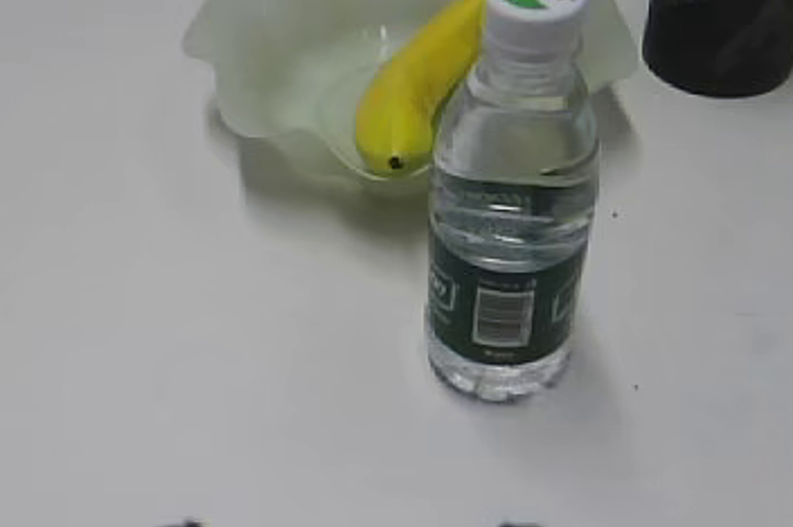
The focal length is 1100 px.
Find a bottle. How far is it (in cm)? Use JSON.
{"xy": [517, 145], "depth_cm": 34.9}
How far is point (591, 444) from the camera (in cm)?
42.4
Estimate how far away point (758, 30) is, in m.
0.543
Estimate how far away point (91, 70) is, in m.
0.617
